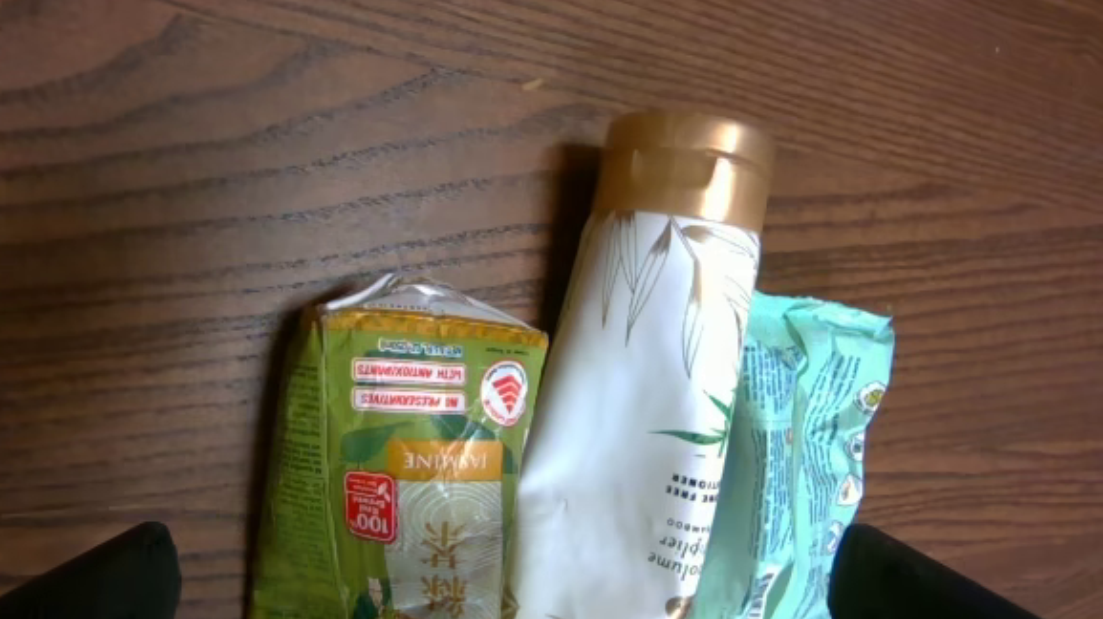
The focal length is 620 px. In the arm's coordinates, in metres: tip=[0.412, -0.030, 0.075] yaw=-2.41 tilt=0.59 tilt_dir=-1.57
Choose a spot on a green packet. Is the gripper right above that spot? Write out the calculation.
Green packet: at (417, 365)
Going straight down, the gripper lands at: (412, 493)
Error right in the picture ≈ 0.001 m
Error up in the picture ≈ 0.027 m
Picture right, in the arm's axes = (cos(yaw), sin(yaw)) = (cos(-2.41), sin(-2.41)) = (-0.744, -0.668)
Picture up, in the arm's axes = (-sin(yaw), cos(yaw)) = (0.668, -0.744)
Move = error right · picture right + error up · picture up = 0.001 · (-0.744, -0.668) + 0.027 · (0.668, -0.744) = (0.017, -0.021) m
Goal = tip + move = (0.412, -0.030) + (0.017, -0.021) = (0.429, -0.051) m
Distance to move = √(0.017² + (-0.021)²) = 0.027 m
Lined up (within 0.02 m)? 0.027 ≥ 0.02, so no
